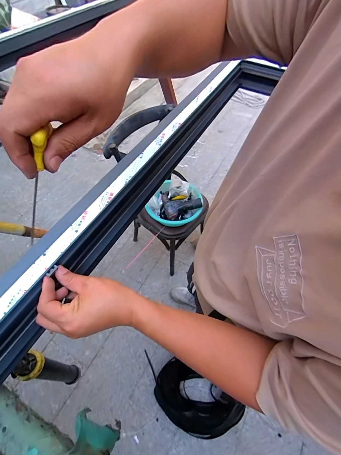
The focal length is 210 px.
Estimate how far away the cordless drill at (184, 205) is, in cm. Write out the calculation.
Endpoints: (160, 199), (202, 207)
Real size ≈ 23.3 cm
Apparent size = sqrt((202 - 160)^2 + (207 - 199)^2) = 43 px
Distance from the camera = focal length * real size / apparent size = 210 * 23.3 / 43 = 113.8 cm
